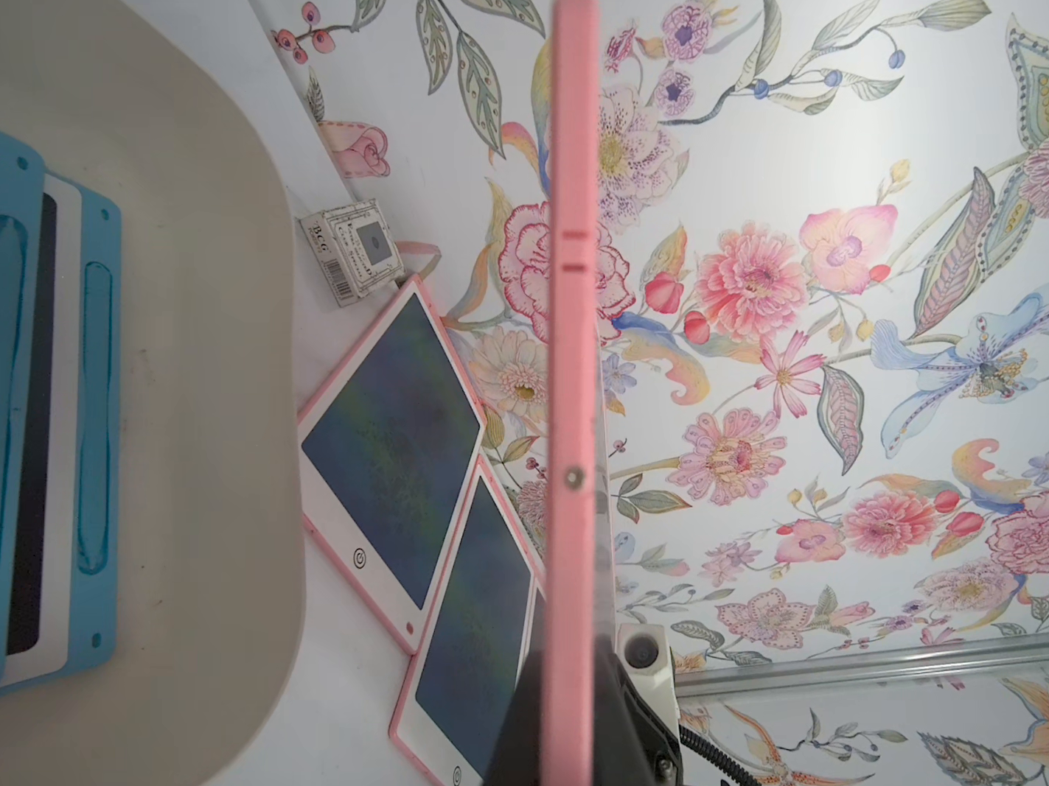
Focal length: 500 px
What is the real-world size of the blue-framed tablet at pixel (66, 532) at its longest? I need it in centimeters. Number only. 18.6
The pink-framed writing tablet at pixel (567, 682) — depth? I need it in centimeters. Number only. 6.4
